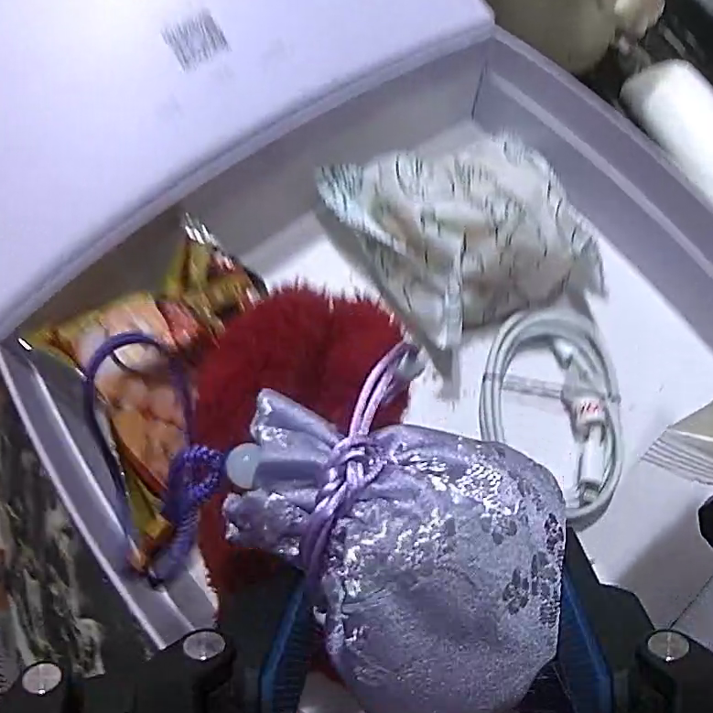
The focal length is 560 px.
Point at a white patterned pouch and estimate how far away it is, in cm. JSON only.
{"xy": [469, 237], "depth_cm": 17.7}
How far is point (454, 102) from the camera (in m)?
0.223
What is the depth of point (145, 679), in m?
0.066
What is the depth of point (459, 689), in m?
0.085
